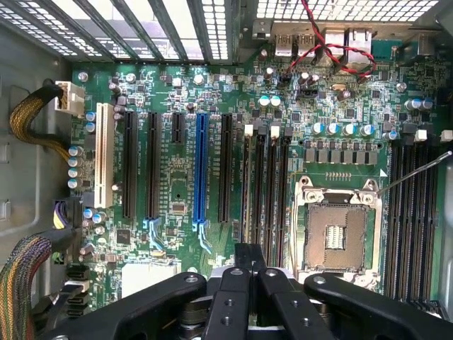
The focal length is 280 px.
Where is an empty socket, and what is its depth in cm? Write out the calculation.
Pixel: (336, 237)
Edges: (333, 269), (338, 206)
Apparent size = sqrt((338 - 333)^2 + (269 - 206)^2) = 63 px
Physical size: about 5.5 cm
Depth = focal length * physical size / apparent size = 280 * 5.5 / 63 = 24.4 cm
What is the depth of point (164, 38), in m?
0.194
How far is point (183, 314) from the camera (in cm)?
9.8
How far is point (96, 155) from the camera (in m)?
0.227
